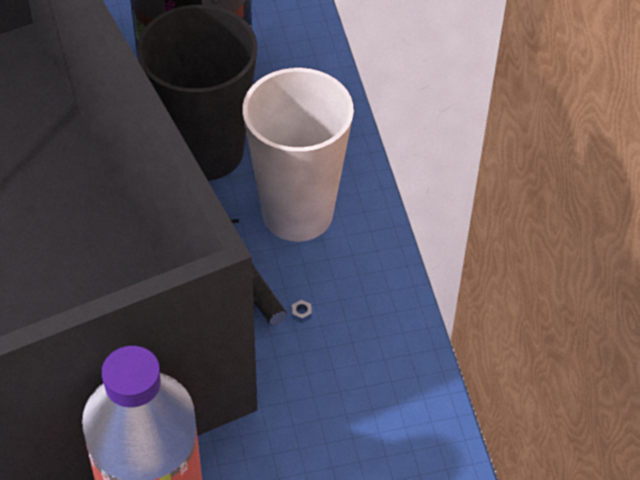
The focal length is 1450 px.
**What is the distance between the camera and the bottle seen at [140, 422]? Report lengths in cm.**
77.0 cm

**How distant is the bottle seen at [140, 422] from the battery seen at [266, 300]? Report lengths in cm.**
21.5 cm

**What's the camera depth reading for the battery seen at [266, 300]? Report lengths in cm.**
96.9 cm

**Give me the range from the camera to the cup seen at [302, 171]. Report lengths in cm.**
94.0 cm

**Which is farther away in this picture, pixel [529, 360] or pixel [334, 189]?**
pixel [529, 360]

**If I drew a straight line from pixel [52, 145] to the cup seen at [302, 171], how long would it be? Report lengths in cm.**
22.1 cm

